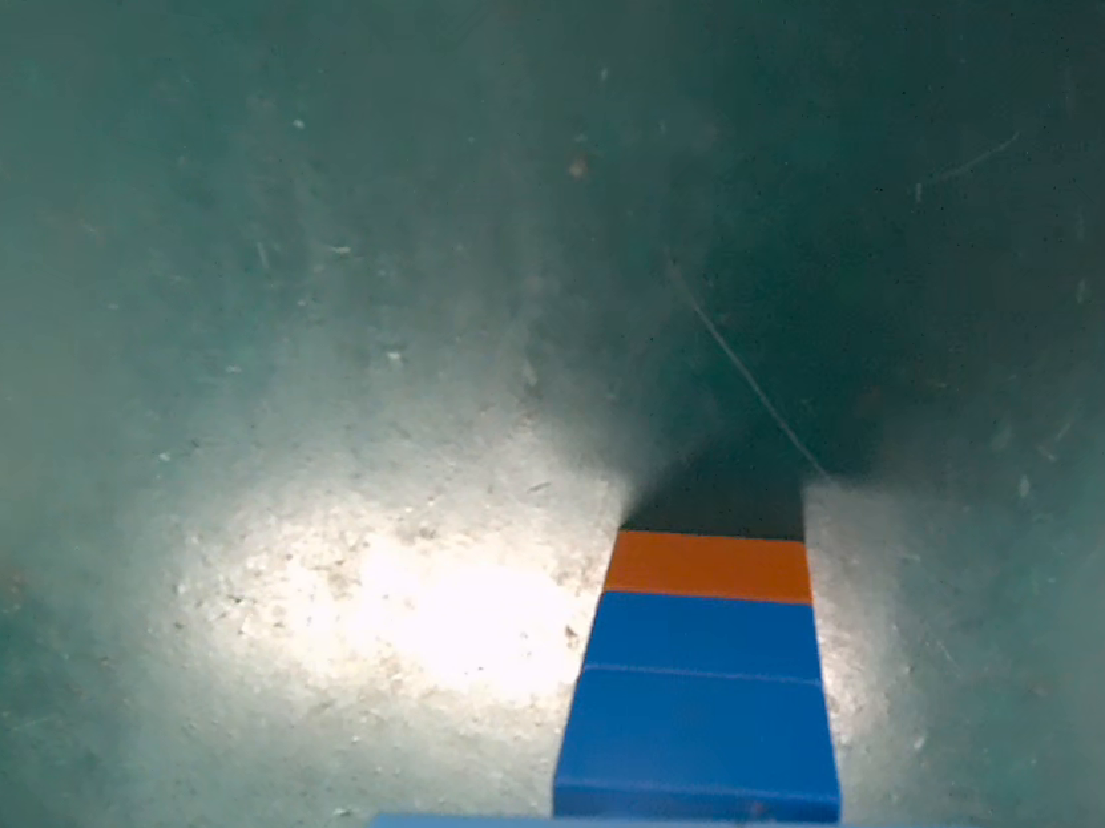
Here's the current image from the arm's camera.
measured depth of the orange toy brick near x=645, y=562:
6 inches
